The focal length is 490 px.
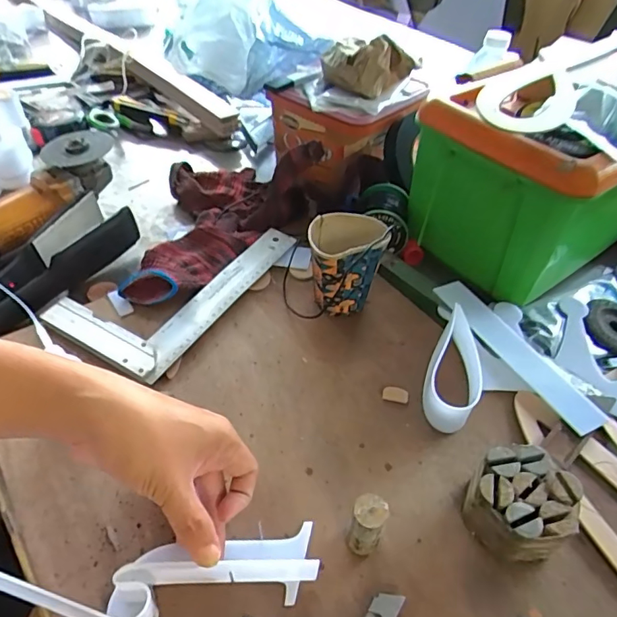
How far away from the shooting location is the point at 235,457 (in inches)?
14.11

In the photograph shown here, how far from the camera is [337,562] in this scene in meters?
0.368

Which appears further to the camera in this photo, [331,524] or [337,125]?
[337,125]

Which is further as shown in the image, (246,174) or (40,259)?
(246,174)

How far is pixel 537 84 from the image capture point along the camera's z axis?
520 millimetres

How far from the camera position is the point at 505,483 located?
36.3 centimetres

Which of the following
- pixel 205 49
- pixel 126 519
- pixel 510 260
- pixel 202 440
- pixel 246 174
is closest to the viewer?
pixel 202 440

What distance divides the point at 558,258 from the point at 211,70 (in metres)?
0.529

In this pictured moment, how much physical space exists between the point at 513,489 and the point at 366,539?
114mm

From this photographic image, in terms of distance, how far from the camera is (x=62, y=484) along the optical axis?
396mm

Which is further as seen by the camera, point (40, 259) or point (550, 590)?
point (40, 259)

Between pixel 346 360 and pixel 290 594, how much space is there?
221 millimetres

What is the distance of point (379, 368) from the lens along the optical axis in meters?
0.497

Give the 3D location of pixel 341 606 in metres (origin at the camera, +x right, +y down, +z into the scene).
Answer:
(0.023, 0.209, 0.346)

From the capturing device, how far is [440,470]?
423 millimetres

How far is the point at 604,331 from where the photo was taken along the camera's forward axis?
55.4 centimetres

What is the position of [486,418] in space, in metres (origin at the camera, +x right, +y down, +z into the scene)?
(0.167, 0.103, 0.462)

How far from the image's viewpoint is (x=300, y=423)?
449 mm

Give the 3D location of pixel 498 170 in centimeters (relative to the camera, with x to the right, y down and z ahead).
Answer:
(19.2, -13.9, 49.6)

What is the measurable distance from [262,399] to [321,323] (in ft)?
0.371

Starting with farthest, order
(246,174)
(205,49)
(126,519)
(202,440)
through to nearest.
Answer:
(246,174) > (205,49) > (126,519) > (202,440)

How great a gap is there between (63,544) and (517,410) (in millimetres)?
402

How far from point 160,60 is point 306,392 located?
36.83 inches
